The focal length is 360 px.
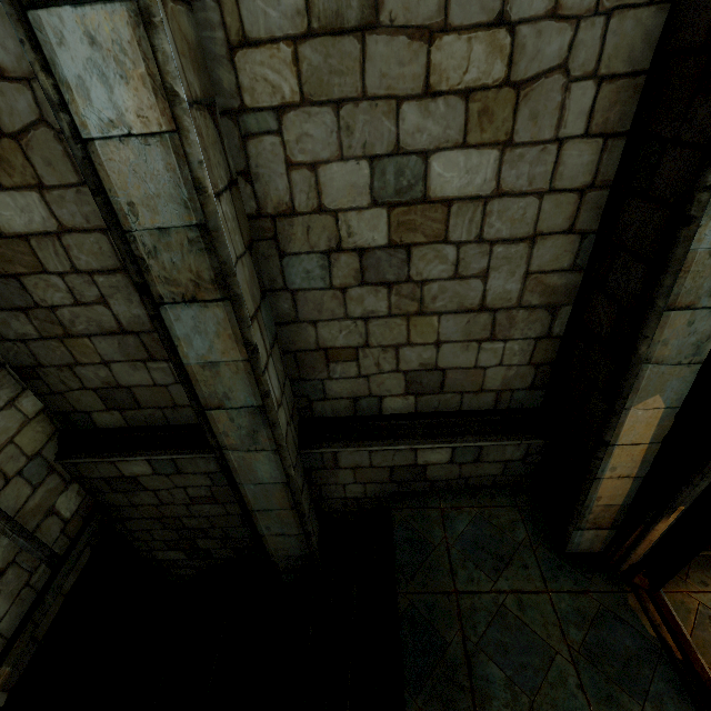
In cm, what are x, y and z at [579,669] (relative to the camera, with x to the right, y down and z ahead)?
(211, 295, 334)

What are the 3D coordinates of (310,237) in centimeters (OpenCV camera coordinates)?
(-40, -105, 317)

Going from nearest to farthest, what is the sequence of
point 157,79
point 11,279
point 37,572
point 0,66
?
1. point 157,79
2. point 0,66
3. point 11,279
4. point 37,572

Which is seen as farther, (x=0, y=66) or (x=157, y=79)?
(x=0, y=66)

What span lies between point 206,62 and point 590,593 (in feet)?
19.5

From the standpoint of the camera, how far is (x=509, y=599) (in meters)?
3.83

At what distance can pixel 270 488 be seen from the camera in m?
4.09

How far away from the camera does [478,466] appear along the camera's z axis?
4.58m

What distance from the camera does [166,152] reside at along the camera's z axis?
2.15 metres

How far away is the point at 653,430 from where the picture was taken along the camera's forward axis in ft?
10.2

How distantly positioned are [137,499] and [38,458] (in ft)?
4.42

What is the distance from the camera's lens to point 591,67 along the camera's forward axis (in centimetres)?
243

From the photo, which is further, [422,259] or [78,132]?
[422,259]

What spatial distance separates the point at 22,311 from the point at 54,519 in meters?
2.75

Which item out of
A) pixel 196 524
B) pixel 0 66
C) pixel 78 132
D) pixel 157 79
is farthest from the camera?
pixel 196 524

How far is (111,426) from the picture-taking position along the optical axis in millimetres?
4707

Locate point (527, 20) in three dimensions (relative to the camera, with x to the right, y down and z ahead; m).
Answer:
(1.11, -2.16, 2.29)

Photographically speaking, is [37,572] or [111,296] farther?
[37,572]

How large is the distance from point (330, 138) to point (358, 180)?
1.19 ft

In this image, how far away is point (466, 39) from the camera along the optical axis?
235cm

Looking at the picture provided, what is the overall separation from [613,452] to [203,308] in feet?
12.4

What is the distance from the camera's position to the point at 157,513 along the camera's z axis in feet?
17.7

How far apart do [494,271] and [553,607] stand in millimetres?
3548
